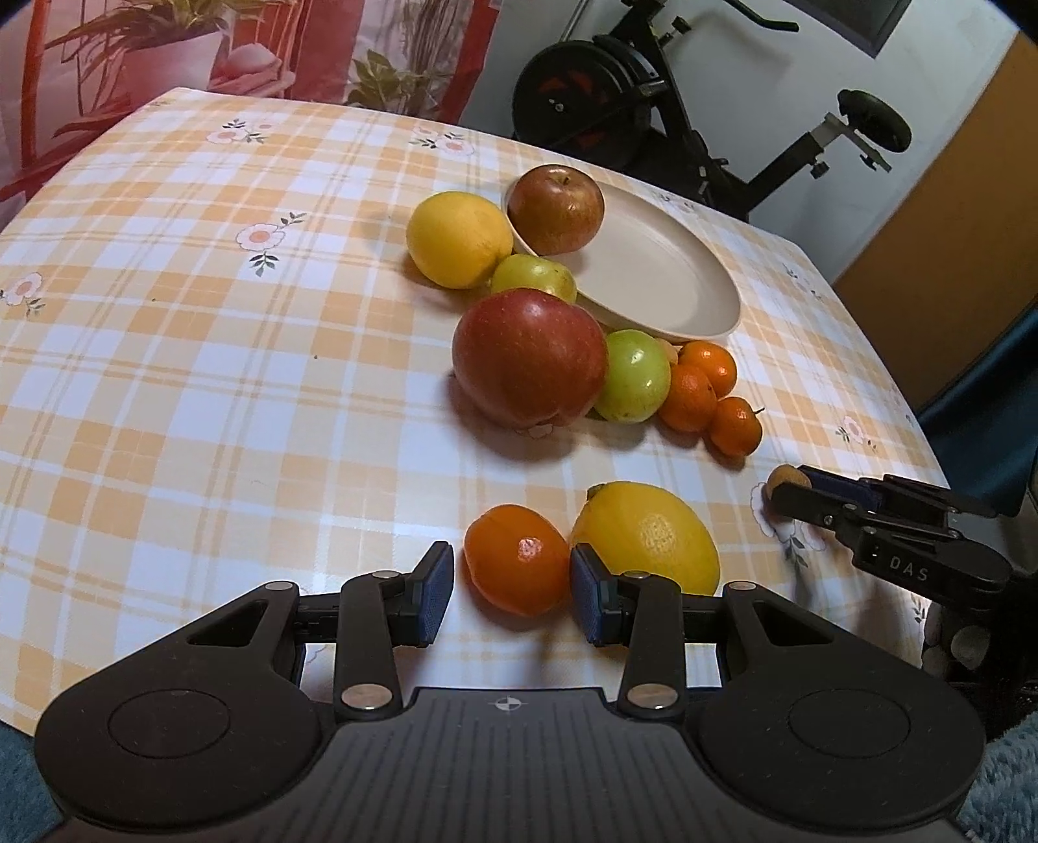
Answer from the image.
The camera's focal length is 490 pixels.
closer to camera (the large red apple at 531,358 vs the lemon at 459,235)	the large red apple
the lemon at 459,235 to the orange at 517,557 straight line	17.0 centimetres
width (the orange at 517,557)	3.9 centimetres
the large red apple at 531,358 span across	6.7 centimetres
